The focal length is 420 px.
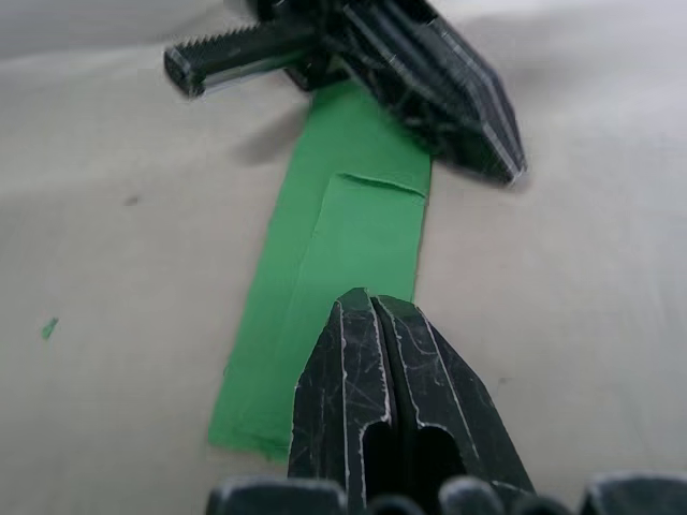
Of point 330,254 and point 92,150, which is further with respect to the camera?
point 92,150

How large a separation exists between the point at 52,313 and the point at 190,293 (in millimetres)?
39

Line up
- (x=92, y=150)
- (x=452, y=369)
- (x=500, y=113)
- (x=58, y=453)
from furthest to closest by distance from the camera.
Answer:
(x=92, y=150), (x=500, y=113), (x=58, y=453), (x=452, y=369)

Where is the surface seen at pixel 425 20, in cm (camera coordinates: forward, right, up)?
(12.4, 2.4, 7.0)

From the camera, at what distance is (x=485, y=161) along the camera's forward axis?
4.95 inches

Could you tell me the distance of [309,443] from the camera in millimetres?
58

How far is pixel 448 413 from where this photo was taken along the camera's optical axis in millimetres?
61

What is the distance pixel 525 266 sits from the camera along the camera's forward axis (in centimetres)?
11.2

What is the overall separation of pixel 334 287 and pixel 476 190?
0.175ft

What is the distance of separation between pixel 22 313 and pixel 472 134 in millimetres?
137

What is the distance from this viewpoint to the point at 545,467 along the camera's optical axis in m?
0.09

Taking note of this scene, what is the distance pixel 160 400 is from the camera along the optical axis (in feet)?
0.33

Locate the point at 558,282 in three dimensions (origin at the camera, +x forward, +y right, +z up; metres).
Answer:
(0.108, 0.055, -0.007)

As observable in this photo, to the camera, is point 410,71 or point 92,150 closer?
point 410,71

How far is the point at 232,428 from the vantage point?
95 mm

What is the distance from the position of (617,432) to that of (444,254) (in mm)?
56

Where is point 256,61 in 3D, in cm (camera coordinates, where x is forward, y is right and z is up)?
(12.6, -2.7, 5.8)

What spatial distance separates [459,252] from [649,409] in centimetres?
5.5

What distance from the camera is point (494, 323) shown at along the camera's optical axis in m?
0.10

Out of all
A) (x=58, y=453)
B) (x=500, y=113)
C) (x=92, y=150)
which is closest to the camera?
(x=58, y=453)

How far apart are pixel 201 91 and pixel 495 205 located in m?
0.09

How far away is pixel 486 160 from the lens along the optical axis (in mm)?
125

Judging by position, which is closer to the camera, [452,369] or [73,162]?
[452,369]
